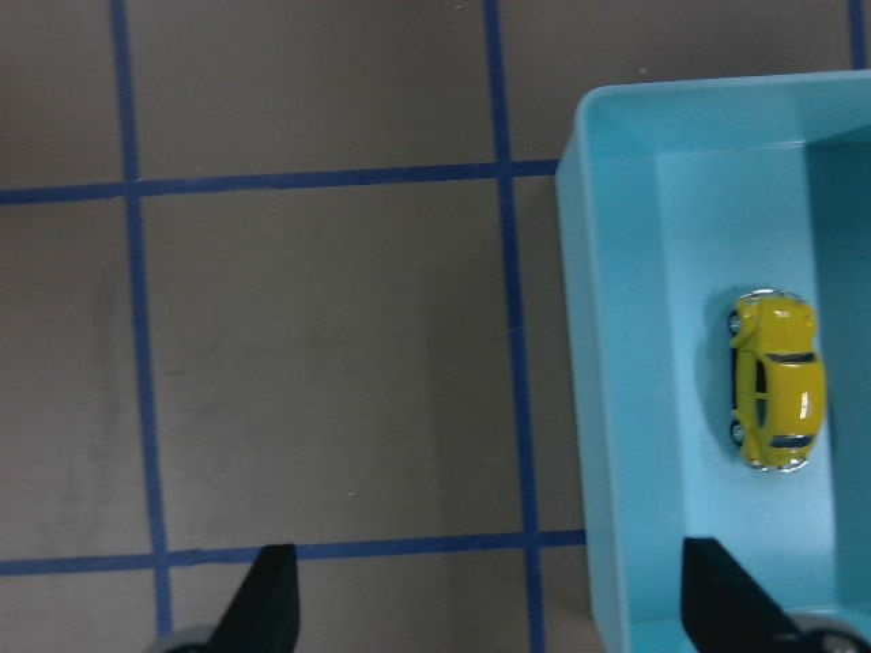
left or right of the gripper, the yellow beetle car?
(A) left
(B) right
B

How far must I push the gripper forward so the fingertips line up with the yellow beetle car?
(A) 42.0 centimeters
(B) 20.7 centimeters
B

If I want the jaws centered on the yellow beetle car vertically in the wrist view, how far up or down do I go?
up 1.1 centimeters

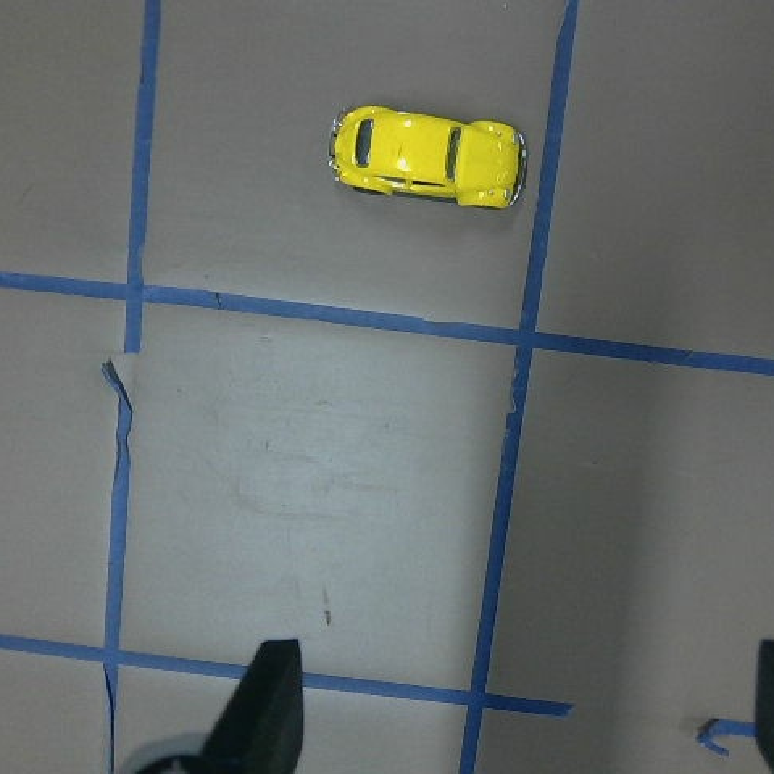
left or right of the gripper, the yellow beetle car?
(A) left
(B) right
A

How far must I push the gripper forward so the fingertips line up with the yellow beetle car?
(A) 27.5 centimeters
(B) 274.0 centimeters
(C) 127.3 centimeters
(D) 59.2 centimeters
A

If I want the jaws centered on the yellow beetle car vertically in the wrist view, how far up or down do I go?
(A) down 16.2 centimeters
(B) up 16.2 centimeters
B

